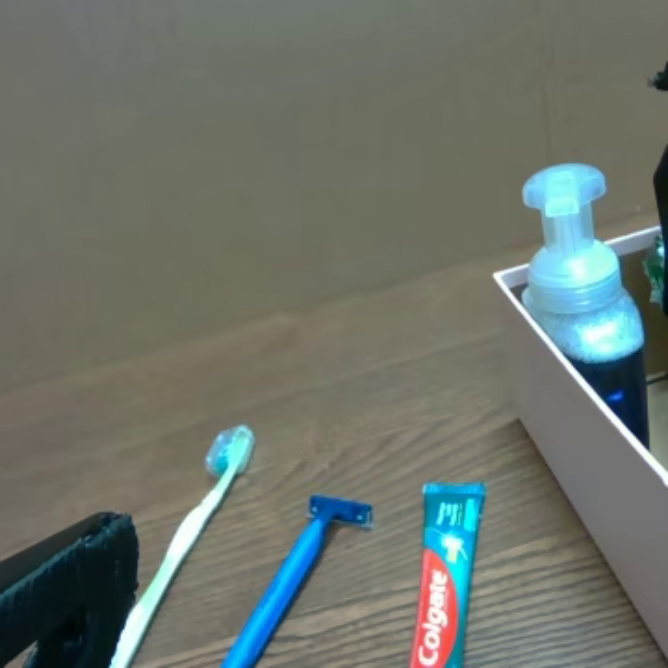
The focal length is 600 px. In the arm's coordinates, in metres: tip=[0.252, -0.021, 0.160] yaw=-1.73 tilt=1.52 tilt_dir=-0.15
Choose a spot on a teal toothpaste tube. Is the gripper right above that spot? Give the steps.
Teal toothpaste tube: at (453, 501)
Going straight down, the gripper lands: below the picture
Offset right in the picture ≈ -0.017 m
Offset up in the picture ≈ 0.180 m
Picture right, in the arm's axes = (cos(yaw), sin(yaw)) = (cos(-1.73), sin(-1.73)) = (-0.159, -0.987)
Picture up, in the arm's axes = (-sin(yaw), cos(yaw)) = (0.987, -0.159)
Move = offset right * picture right + offset up * picture up = -0.017 * (-0.159, -0.987) + 0.180 * (0.987, -0.159) = (0.180, -0.012) m
Goal = tip + move = (0.252, -0.021) + (0.180, -0.012) = (0.432, -0.033) m
Length of the move = sqrt(0.180^2 + (-0.012)^2) = 0.180 m
Lined up (within 0.02 m)? 0.180 >= 0.02, so no
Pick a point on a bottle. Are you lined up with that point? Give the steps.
Bottle: at (578, 303)
Going straight down, the gripper lands: below the picture
Offset right in the picture ≈ 0.061 m
Offset up in the picture ≈ 0.178 m
Picture right, in the arm's axes = (cos(yaw), sin(yaw)) = (cos(-1.73), sin(-1.73)) = (-0.159, -0.987)
Picture up, in the arm's axes = (-sin(yaw), cos(yaw)) = (0.987, -0.159)
Move = offset right * picture right + offset up * picture up = 0.061 * (-0.159, -0.987) + 0.178 * (0.987, -0.159) = (0.166, -0.089) m
Goal = tip + move = (0.252, -0.021) + (0.166, -0.089) = (0.418, -0.110) m
Length of the move = sqrt(0.166^2 + (-0.089)^2) = 0.188 m
Lined up (within 0.02 m)? 0.188 >= 0.02, so no
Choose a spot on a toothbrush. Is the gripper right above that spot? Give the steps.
Toothbrush: at (227, 457)
Going straight down, the gripper lands: below the picture
Offset right in the picture ≈ -0.170 m
Offset up in the picture ≈ 0.252 m
Picture right, in the arm's axes = (cos(yaw), sin(yaw)) = (cos(-1.73), sin(-1.73)) = (-0.159, -0.987)
Picture up, in the arm's axes = (-sin(yaw), cos(yaw)) = (0.987, -0.159)
Move = offset right * picture right + offset up * picture up = -0.170 * (-0.159, -0.987) + 0.252 * (0.987, -0.159) = (0.276, 0.128) m
Goal = tip + move = (0.252, -0.021) + (0.276, 0.128) = (0.528, 0.107) m
Length of the move = sqrt(0.276^2 + 0.128^2) = 0.304 m
Lined up (within 0.02 m)? 0.304 >= 0.02, so no
